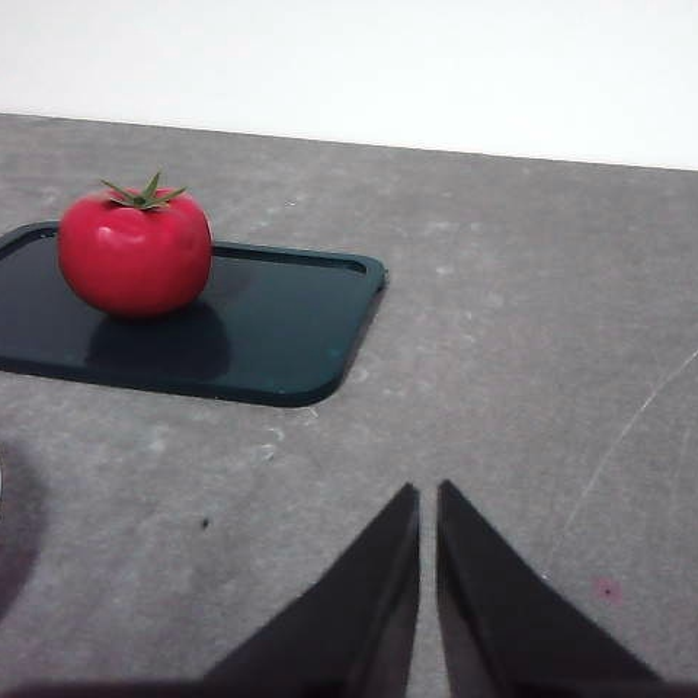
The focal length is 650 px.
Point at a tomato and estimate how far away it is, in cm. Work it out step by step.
Position in the image: (133, 250)
Edge pixels: (125, 189), (145, 315)
Apparent size = √((145 − 125)² + (315 − 189)²) = 128 px
Real size ≈ 7.0 cm
Distance = focal length × real size / apparent size = 650 × 7.0 / 128 = 35.5 cm
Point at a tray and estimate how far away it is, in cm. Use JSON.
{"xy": [272, 330], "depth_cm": 37.8}
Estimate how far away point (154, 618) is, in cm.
22.6
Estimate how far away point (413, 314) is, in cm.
40.7
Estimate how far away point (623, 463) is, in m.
0.301
